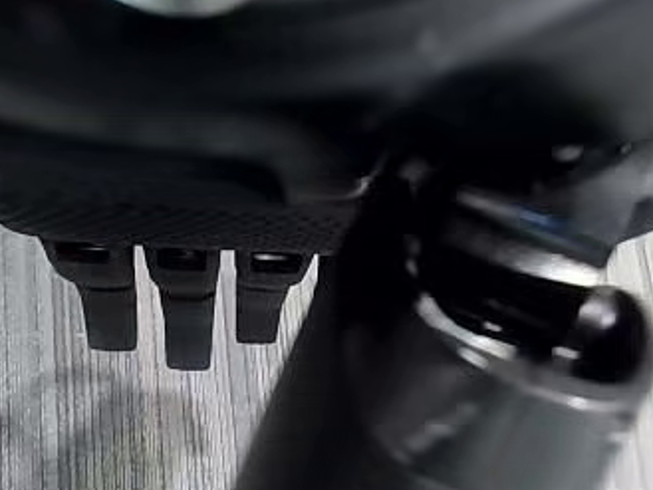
Prompt: I need to know which of the surface at (509, 223) and the surface at (68, 479) is farther from the camera.
Response: the surface at (68, 479)

Prompt: Guess how far the surface at (70, 100) is from the lens. Roughly is fine.
Response: 6 centimeters

Prompt: depth check: the surface at (382, 447) vs the surface at (251, 294), which is farther
Response: the surface at (251, 294)

Prompt: How far is the surface at (264, 70) located from the surface at (509, 223)? Roughly is fine.
Response: 3 centimeters

Prompt: please estimate depth for the surface at (264, 70)
Roughly is fine.
Response: 6 centimeters

Prompt: Depth reading at the surface at (197, 149)? Roughly is fine.
Response: 7 centimeters

Prompt: Could you tell me how far apart the surface at (251, 294) and the surface at (382, 447) really are? Roughly is fine.
Response: 8 centimeters

